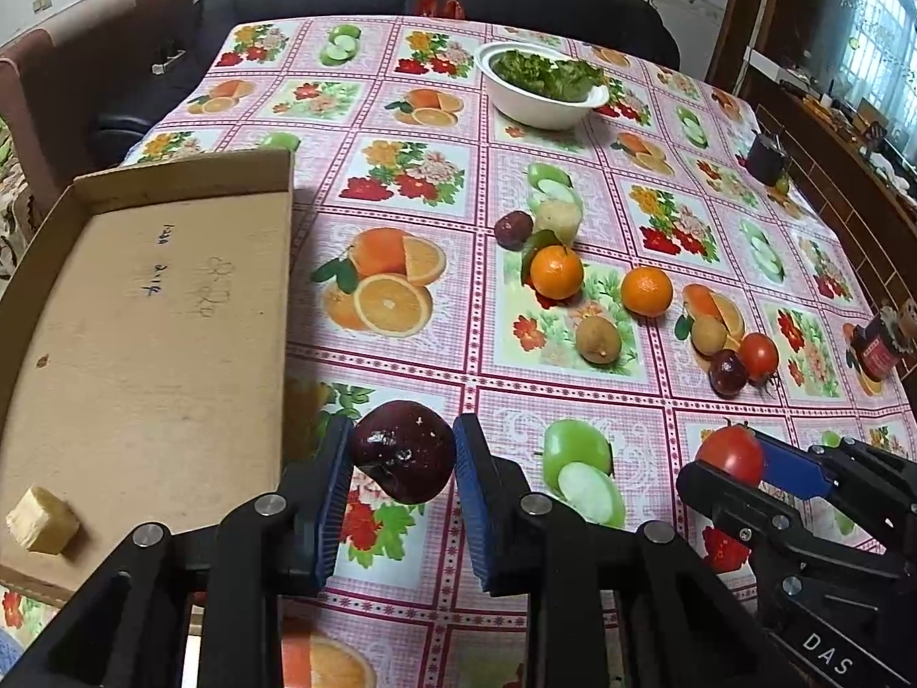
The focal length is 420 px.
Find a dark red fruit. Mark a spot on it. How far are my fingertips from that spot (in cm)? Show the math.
Where the fingertips would meet: pixel (401, 427), depth ≈ 13.1 cm
Dark red fruit: pixel (401, 443), depth ≈ 10.9 cm
Forward = object depth - fingertip depth = 10.9 - 13.1 = -2.2 cm
Right of the fingertips ≈ 0.0 cm
Down from the fingertips ≈ -0.1 cm
Total distance = sqrt(forward^2 + right^2 + down^2) = sqrt((-2.2)^2 + 0.0^2 + (-0.1)^2) = 2.2 cm
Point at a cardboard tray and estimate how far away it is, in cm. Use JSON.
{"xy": [125, 386], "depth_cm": 19.5}
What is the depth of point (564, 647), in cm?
4.4
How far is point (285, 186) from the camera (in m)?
0.305
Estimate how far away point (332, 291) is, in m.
0.252
